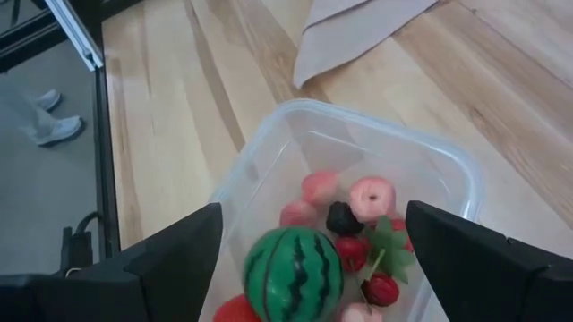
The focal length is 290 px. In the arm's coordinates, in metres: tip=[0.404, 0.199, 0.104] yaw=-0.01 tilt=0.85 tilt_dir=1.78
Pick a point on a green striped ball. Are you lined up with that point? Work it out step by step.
Green striped ball: pixel (293, 275)
Where the gripper would land if lowered vertically: (337, 252)
Error right in the picture ~ -0.020 m
Error up in the picture ~ -0.018 m
Picture right, in the arm's axes = (cos(yaw), sin(yaw)) = (cos(-0.01), sin(-0.01)) = (1.000, -0.010)
Picture up, in the arm's axes = (-sin(yaw), cos(yaw)) = (0.010, 1.000)
Move = error right * picture right + error up * picture up = -0.020 * (1.000, -0.010) + (-0.018) * (0.010, 1.000) = (-0.020, -0.018) m
New position = tip + move = (0.404, 0.199) + (-0.020, -0.018) = (0.384, 0.181) m
Length of the move = sqrt((-0.020)**2 + (-0.018)**2) = 0.027 m
Lined up (within 0.02 m)? 0.027 >= 0.02, so no
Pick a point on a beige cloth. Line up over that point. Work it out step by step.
Beige cloth: pixel (351, 23)
Where the gripper would land if lowered vertically: (337, 252)
Error right in the picture ~ 0.031 m
Error up in the picture ~ 0.241 m
Picture right, in the arm's axes = (cos(yaw), sin(yaw)) = (cos(-0.01), sin(-0.01)) = (1.000, -0.010)
Picture up, in the arm's axes = (-sin(yaw), cos(yaw)) = (0.010, 1.000)
Move = error right * picture right + error up * picture up = 0.031 * (1.000, -0.010) + 0.241 * (0.010, 1.000) = (0.033, 0.241) m
New position = tip + move = (0.404, 0.199) + (0.033, 0.241) = (0.437, 0.440) m
Length of the move = sqrt(0.033**2 + 0.241**2) = 0.243 m
Already lined up (within 0.02 m)? 0.243 >= 0.02, so no
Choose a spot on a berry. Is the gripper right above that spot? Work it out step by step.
Berry: pixel (372, 191)
Where the gripper would land if lowered vertically: (337, 252)
Error right in the picture ~ 0.026 m
Error up in the picture ~ 0.031 m
Picture right, in the arm's axes = (cos(yaw), sin(yaw)) = (cos(-0.01), sin(-0.01)) = (1.000, -0.010)
Picture up, in the arm's axes = (-sin(yaw), cos(yaw)) = (0.010, 1.000)
Move = error right * picture right + error up * picture up = 0.026 * (1.000, -0.010) + 0.031 * (0.010, 1.000) = (0.026, 0.031) m
New position = tip + move = (0.404, 0.199) + (0.026, 0.031) = (0.430, 0.230) m
Length of the move = sqrt(0.026**2 + 0.031**2) = 0.040 m
Lined up (within 0.02 m)? 0.040 >= 0.02, so no
